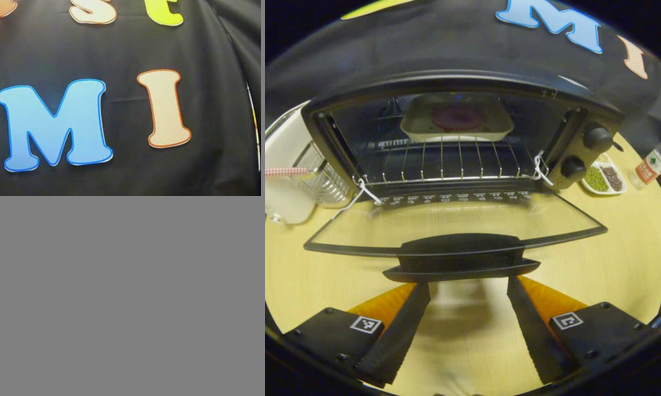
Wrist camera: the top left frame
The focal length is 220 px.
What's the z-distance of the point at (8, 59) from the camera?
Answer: ~23.5 in.
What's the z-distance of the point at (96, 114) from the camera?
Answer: ~25.5 in.
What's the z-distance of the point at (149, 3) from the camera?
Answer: ~32.7 in.
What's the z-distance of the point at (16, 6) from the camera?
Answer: ~25.6 in.
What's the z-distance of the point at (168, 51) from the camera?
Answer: ~30.8 in.
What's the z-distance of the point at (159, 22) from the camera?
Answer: ~32.0 in.
